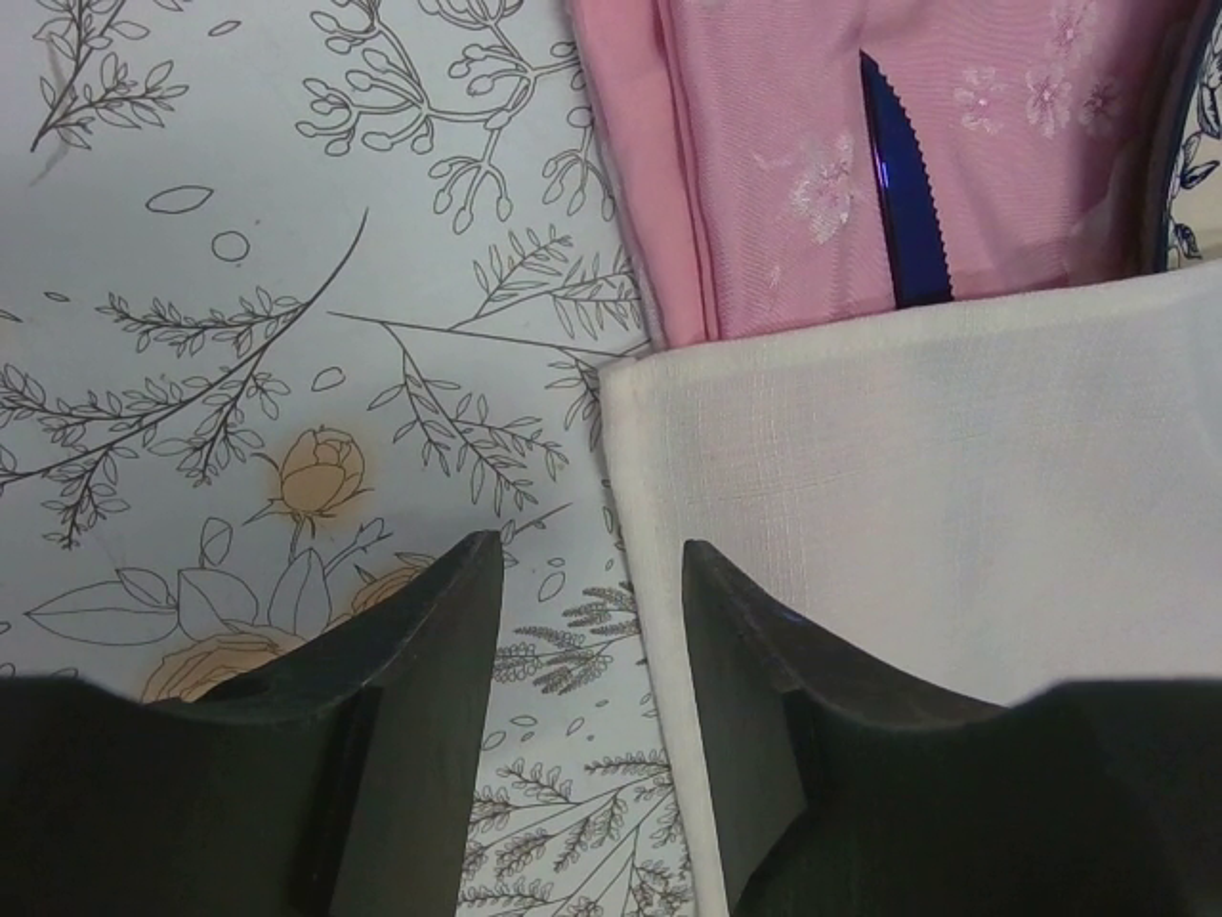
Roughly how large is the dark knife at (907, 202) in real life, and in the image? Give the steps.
True size ≈ 5.6 cm
Edge pixels: (888, 82), (925, 305)
Size in pixels = sqrt((925 - 888)^2 + (305 - 82)^2) = 226 px
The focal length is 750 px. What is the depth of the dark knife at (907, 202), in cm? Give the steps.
Distance = focal length * true size / size in pixels = 750 * 5.6 / 226 = 18.6 cm
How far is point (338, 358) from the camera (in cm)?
15.3
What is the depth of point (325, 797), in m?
0.057
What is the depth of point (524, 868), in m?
0.199
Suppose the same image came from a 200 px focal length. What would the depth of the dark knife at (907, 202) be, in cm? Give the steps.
Distance = focal length * true size / size in pixels = 200 * 5.6 / 226 = 5.0 cm
